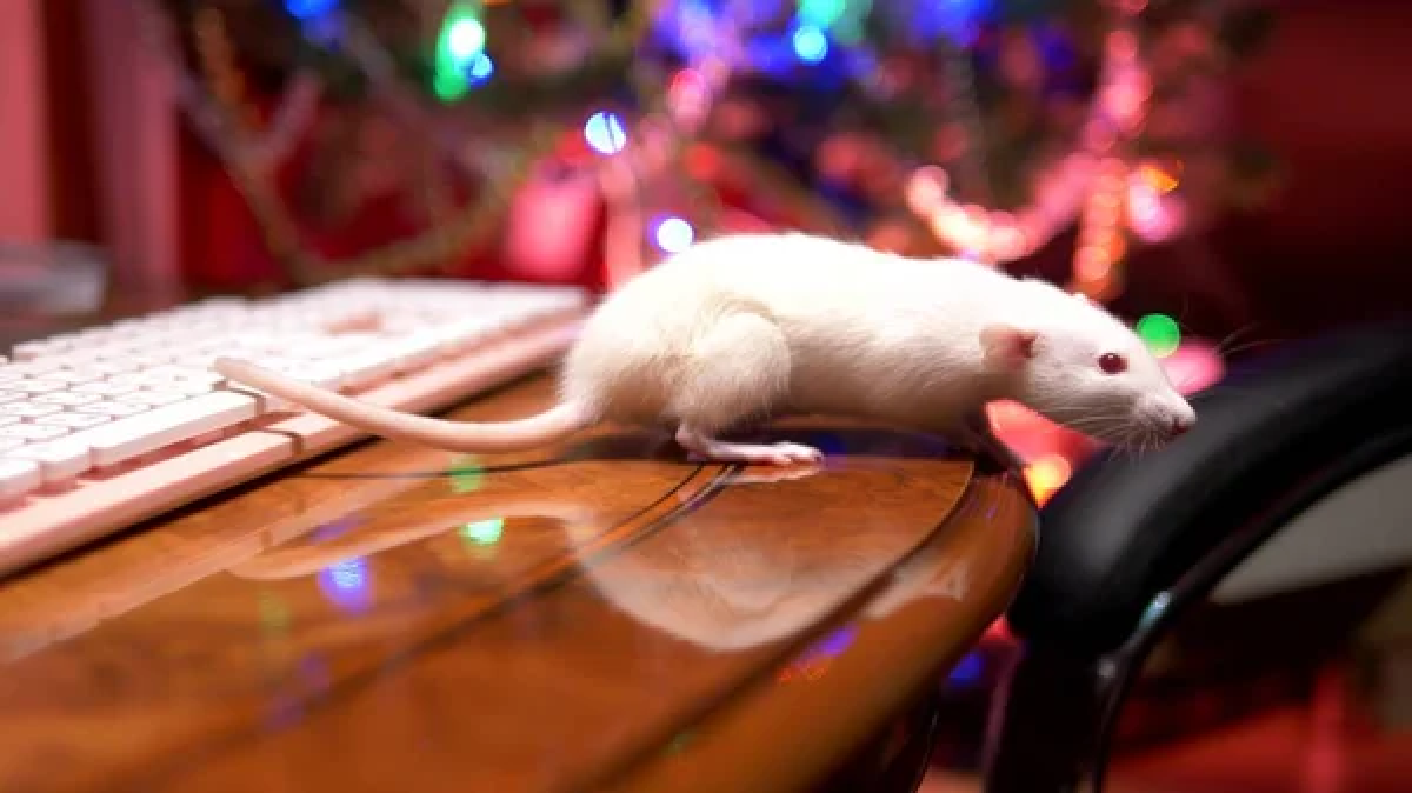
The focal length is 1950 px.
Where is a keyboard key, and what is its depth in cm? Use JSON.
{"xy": [168, 427], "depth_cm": 40.6}
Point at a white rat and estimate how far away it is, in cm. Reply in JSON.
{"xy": [810, 354], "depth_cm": 45.9}
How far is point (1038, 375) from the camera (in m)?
0.458
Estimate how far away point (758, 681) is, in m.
0.304
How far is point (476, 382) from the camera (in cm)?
50.2
